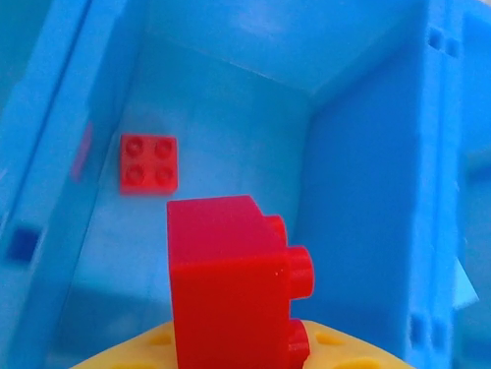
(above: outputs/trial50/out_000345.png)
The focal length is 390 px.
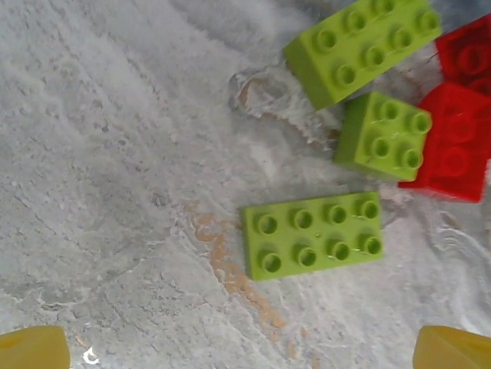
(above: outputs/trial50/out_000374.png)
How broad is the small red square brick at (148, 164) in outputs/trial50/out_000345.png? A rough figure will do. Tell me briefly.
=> Just about 33 millimeters.
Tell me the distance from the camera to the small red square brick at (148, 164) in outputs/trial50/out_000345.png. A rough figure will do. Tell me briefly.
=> Estimated at 218 millimeters.
